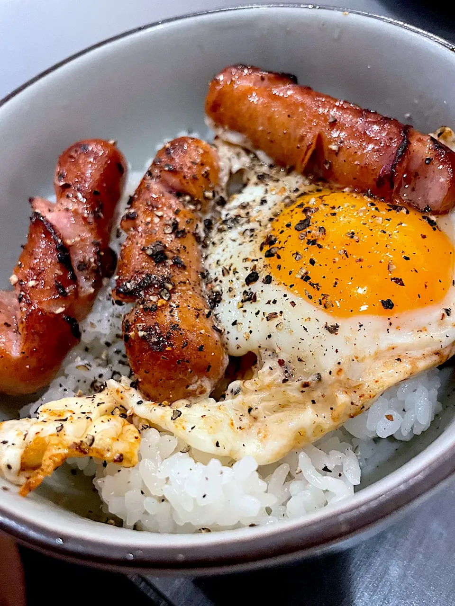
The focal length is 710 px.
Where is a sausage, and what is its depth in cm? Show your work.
Location: (171, 277)
Endpoints: (169, 400), (173, 140)
Size in the image = √((173 - 169)² + (400 - 140)²) = 260 px
True size ≈ 6.3 cm
Depth = focal length · true size / size in the image = 710 · 6.3 / 260 = 17.2 cm
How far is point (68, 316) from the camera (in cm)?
17.5
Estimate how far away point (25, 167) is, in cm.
20.3
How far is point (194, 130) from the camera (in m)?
0.22
